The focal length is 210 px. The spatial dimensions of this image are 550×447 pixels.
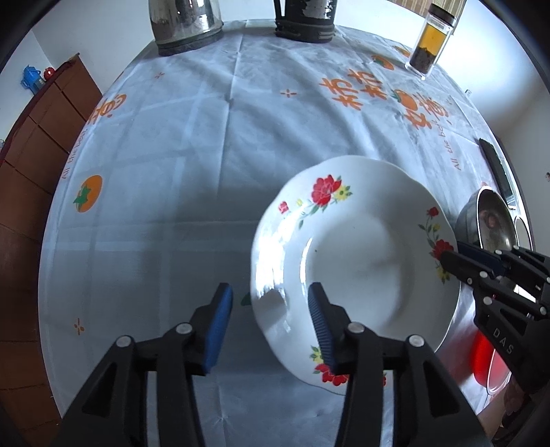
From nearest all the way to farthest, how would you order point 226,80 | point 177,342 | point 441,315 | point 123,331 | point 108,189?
point 177,342, point 441,315, point 123,331, point 108,189, point 226,80

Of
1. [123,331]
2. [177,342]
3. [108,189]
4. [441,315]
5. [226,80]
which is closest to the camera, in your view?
[177,342]

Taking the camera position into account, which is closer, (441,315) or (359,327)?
(359,327)

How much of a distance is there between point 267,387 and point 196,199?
18.0 centimetres

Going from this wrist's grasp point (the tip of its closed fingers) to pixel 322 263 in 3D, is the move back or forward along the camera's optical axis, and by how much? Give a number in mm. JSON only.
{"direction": "forward", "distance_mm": 28}

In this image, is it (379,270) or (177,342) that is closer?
(177,342)

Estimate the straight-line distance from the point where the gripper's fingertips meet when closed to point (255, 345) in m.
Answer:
0.059

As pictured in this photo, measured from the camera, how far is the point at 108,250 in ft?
0.566

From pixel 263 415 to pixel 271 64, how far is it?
1.485ft

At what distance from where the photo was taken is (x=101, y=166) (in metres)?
0.204

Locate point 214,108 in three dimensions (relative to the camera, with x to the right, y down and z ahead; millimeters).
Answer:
(-69, -161, 224)

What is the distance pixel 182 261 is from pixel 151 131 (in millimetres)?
179

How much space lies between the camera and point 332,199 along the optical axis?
6.07 inches

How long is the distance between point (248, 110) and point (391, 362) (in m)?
0.267

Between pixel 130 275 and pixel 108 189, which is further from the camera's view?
pixel 108 189

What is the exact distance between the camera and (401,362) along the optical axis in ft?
0.193

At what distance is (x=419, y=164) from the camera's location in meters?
0.206

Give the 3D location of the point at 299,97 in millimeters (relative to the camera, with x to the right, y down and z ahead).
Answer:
(40, -179, 230)

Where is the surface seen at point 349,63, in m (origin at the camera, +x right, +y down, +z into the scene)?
(0.149, -0.317, 0.271)

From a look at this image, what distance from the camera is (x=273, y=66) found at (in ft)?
0.838

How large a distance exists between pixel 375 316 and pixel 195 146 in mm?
243

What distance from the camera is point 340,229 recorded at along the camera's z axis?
0.531ft

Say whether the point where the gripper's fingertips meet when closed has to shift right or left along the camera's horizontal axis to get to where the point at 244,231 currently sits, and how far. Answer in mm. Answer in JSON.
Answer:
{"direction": "left", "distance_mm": 21}

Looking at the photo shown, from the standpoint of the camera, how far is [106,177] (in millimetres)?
198

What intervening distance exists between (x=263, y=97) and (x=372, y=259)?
22.9cm

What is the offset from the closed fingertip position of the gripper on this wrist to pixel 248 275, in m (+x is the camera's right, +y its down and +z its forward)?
(-0.016, -0.002, 0.038)

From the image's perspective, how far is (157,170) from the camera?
0.198m
